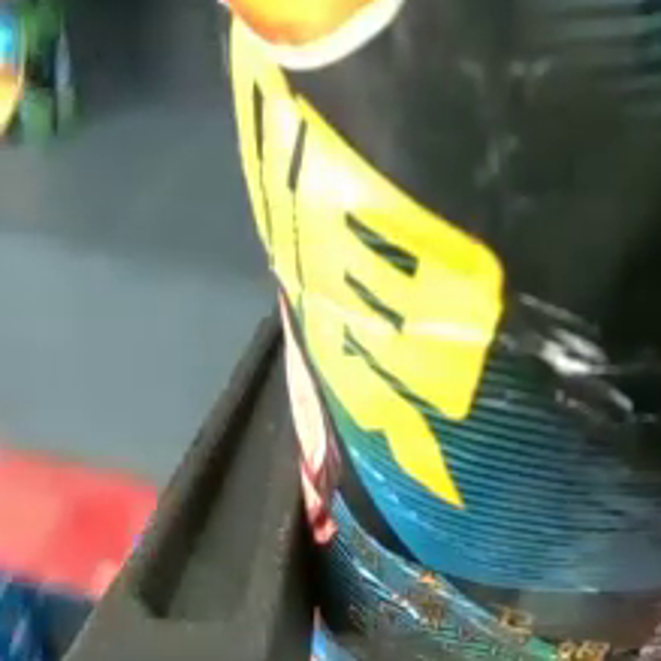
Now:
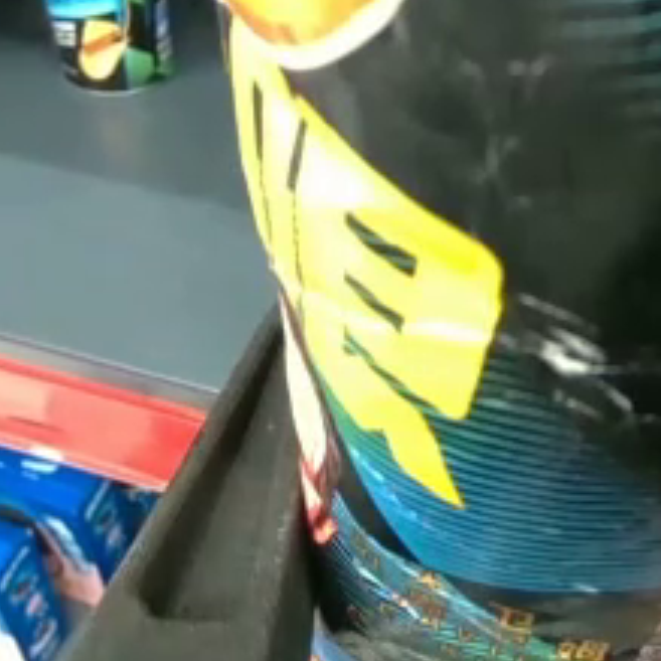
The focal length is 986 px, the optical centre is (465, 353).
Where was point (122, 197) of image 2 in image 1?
[21, 252]
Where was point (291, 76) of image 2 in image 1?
on the gripper
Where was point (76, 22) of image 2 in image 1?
out of view
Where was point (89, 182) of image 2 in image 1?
out of view
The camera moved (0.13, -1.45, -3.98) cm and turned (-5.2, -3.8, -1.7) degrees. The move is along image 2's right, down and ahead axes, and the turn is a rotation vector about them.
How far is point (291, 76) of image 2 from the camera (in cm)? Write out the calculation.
Same point in image 1: it moves with the camera, so can't triangulate
Depth by eye ≈ 5.0 cm
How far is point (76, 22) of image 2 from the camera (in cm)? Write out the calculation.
Same point in image 1: out of view, so can't triangulate
Depth by eye ≈ 53.0 cm
